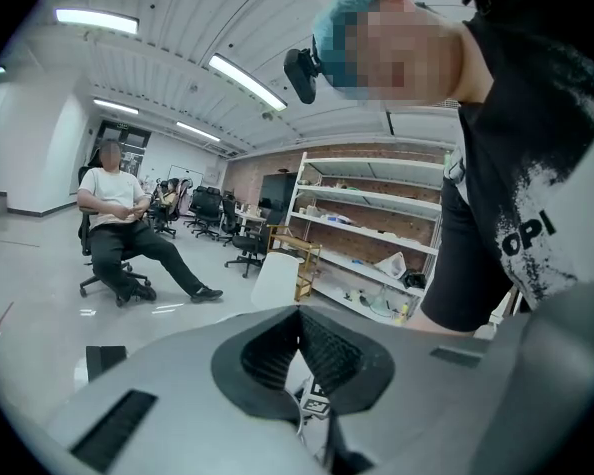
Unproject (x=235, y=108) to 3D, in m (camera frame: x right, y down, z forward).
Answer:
(-1.283, -2.684, 2.408)

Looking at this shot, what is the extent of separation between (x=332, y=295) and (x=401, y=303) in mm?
955

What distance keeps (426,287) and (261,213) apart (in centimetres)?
335.4

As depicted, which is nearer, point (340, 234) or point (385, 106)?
point (385, 106)

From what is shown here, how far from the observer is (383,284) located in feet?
6.147

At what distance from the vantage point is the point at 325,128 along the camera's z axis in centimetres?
261.9

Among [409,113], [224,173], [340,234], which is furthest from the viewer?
[224,173]

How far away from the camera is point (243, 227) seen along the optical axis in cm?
290.5

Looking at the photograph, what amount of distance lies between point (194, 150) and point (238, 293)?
17.272ft

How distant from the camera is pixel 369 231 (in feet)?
5.322

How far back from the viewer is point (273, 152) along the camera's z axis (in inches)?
144.24

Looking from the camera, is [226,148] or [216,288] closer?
[216,288]

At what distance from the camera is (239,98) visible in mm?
1921

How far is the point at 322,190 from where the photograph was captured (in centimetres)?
198.8

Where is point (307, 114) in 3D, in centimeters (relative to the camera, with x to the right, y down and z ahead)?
(19.7, -228.1, 231.1)

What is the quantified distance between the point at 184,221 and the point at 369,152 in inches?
202.82

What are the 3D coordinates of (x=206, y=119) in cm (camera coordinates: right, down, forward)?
(-232.8, -302.1, 289.5)

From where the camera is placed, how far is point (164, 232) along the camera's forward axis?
258.6 cm

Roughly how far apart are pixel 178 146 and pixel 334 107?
492.2cm

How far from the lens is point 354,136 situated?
2.228 meters

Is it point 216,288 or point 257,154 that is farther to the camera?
point 257,154

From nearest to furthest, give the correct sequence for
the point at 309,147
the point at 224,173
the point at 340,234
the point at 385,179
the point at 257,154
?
the point at 385,179, the point at 340,234, the point at 309,147, the point at 257,154, the point at 224,173

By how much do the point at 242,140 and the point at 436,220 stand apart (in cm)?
508.0
